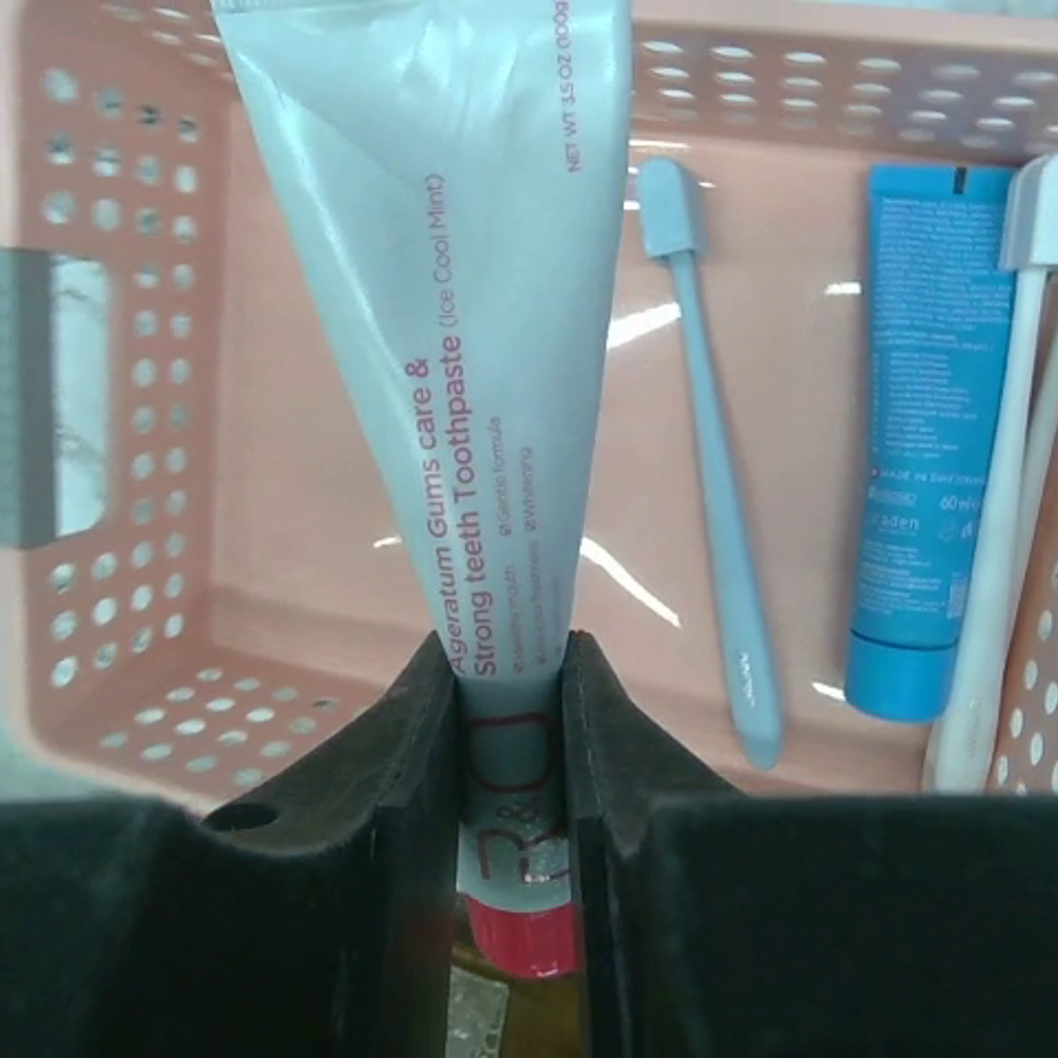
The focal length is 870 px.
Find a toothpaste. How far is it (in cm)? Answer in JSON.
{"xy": [444, 142], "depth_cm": 10.1}
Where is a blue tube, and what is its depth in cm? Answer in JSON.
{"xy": [937, 287], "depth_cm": 22.6}
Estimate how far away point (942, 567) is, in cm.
23.0
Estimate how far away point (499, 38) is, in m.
0.099
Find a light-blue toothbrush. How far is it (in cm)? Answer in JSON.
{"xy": [668, 192], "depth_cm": 23.2}
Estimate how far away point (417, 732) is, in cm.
9.6
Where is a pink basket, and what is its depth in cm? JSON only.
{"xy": [184, 693], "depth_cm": 28.7}
